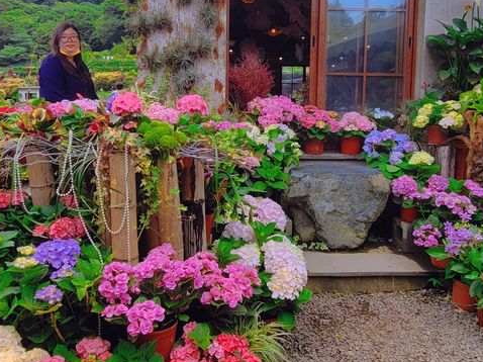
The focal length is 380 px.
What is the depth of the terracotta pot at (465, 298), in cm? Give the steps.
Endpoints: (463, 282), (463, 311)
Physical span ~ 15.7 cm
Span in pixels = 311 - 282 = 29 px
Distance = focal length * physical span / span in pixels = 380 * 15.7 / 29 = 205.7 cm
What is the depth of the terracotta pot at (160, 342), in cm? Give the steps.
Endpoints: (178, 324), (154, 350)
Physical span ~ 12.6 cm
Span in pixels = sqrt((178 - 154)**2 + (350 - 324)**2) = 35 px
Distance = focal length * physical span / span in pixels = 380 * 12.6 / 35 = 136.8 cm
